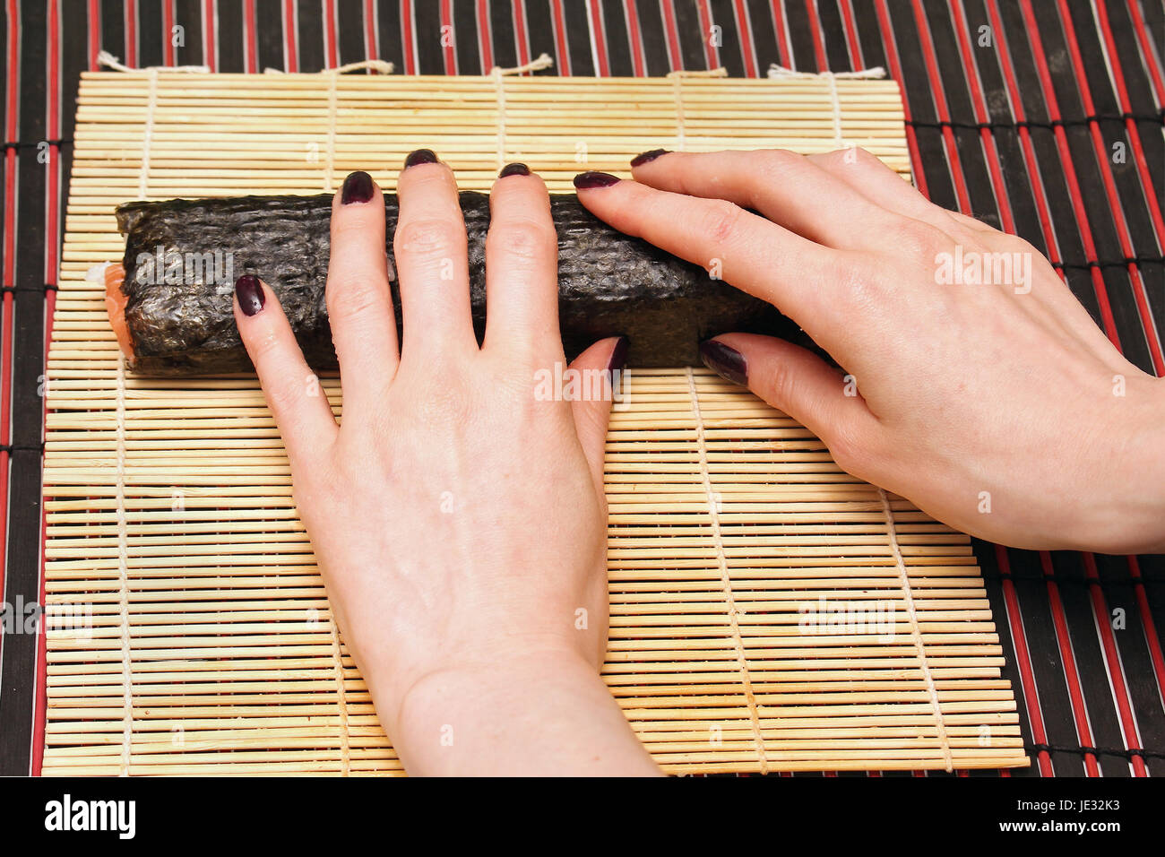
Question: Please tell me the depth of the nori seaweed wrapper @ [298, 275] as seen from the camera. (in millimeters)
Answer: The camera is separated from the nori seaweed wrapper @ [298, 275] by 442 mm.

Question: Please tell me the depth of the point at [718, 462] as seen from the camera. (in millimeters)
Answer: The camera is separated from the point at [718, 462] by 463 mm.

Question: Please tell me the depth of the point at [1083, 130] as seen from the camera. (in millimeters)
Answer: The camera is separated from the point at [1083, 130] by 543 mm.

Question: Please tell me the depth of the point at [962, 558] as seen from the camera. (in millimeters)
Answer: The camera is separated from the point at [962, 558] by 460 mm.

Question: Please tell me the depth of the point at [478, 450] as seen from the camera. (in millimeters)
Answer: The camera is separated from the point at [478, 450] by 411 mm.

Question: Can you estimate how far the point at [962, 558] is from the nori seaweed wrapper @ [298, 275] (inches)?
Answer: The real-world distance between the nori seaweed wrapper @ [298, 275] and the point at [962, 558] is approximately 8.6 in.

